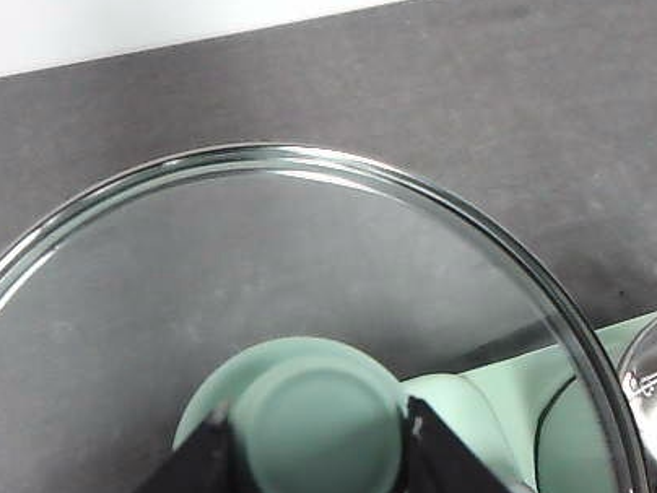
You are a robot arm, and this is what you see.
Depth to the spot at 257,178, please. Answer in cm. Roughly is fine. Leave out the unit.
18

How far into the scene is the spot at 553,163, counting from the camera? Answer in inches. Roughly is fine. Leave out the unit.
22

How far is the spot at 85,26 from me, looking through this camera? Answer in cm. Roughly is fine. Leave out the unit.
52

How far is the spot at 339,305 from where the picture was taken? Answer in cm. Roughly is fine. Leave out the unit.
48

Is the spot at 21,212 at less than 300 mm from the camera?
No.

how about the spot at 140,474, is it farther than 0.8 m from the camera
No.

